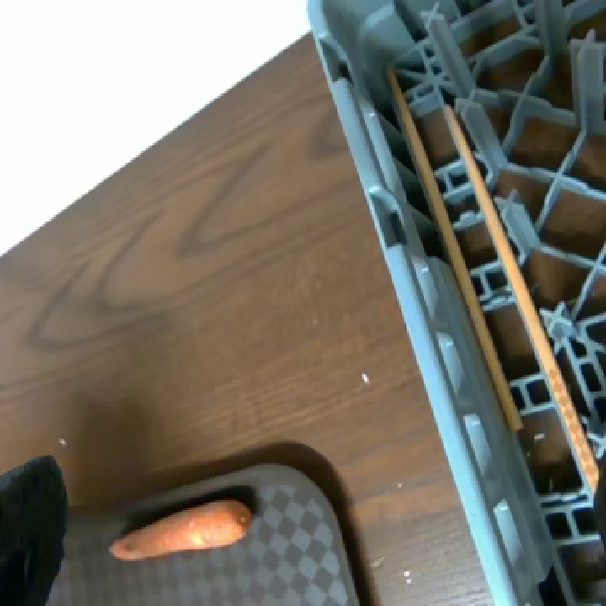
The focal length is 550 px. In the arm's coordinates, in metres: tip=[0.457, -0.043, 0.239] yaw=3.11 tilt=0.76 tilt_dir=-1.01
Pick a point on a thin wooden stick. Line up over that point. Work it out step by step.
Thin wooden stick: pixel (421, 162)
Going straight down, the gripper lands at: (511, 435)
Gap right in the picture ≈ -0.047 m
Gap up in the picture ≈ 0.162 m
Picture right, in the arm's axes = (cos(yaw), sin(yaw)) = (cos(3.11), sin(3.11)) = (-1.000, 0.032)
Picture up, in the arm's axes = (-sin(yaw), cos(yaw)) = (-0.032, -1.000)
Move = gap right × picture right + gap up × picture up = -0.047 × (-1.000, 0.032) + 0.162 × (-0.032, -1.000) = (0.042, -0.164) m
Target = tip + move = (0.457, -0.043) + (0.042, -0.164) = (0.499, -0.207) m
Distance to move = √(0.042² + (-0.164)²) = 0.169 m
Already lined up (within 0.02 m)? 0.169 ≥ 0.02, so no
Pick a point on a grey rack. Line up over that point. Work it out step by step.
Grey rack: pixel (451, 42)
Going straight down, the gripper lands at: (511, 435)
Gap right in the picture ≈ -0.013 m
Gap up in the picture ≈ 0.200 m
Picture right, in the arm's axes = (cos(yaw), sin(yaw)) = (cos(3.11), sin(3.11)) = (-1.000, 0.032)
Picture up, in the arm's axes = (-sin(yaw), cos(yaw)) = (-0.032, -1.000)
Move = gap right × picture right + gap up × picture up = -0.013 × (-1.000, 0.032) + 0.200 × (-0.032, -1.000) = (0.007, -0.200) m
Target = tip + move = (0.457, -0.043) + (0.007, -0.200) = (0.464, -0.243) m
Distance to move = √(0.007² + (-0.200)²) = 0.200 m
Already lined up (within 0.02 m)? 0.200 ≥ 0.02, so no
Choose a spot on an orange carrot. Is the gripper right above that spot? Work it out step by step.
Orange carrot: pixel (209, 527)
Going straight down, the gripper lands at: (511, 435)
Gap right in the picture ≈ -0.195 m
Gap up in the picture ≈ -0.068 m
Picture right, in the arm's axes = (cos(yaw), sin(yaw)) = (cos(3.11), sin(3.11)) = (-1.000, 0.032)
Picture up, in the arm's axes = (-sin(yaw), cos(yaw)) = (-0.032, -1.000)
Move = gap right × picture right + gap up × picture up = -0.195 × (-1.000, 0.032) + (-0.068) × (-0.032, -1.000) = (0.197, 0.062) m
Target = tip + move = (0.457, -0.043) + (0.197, 0.062) = (0.654, 0.019) m
Distance to move = √(0.197² + 0.062²) = 0.207 m
Lined up (within 0.02 m)? 0.207 ≥ 0.02, so no
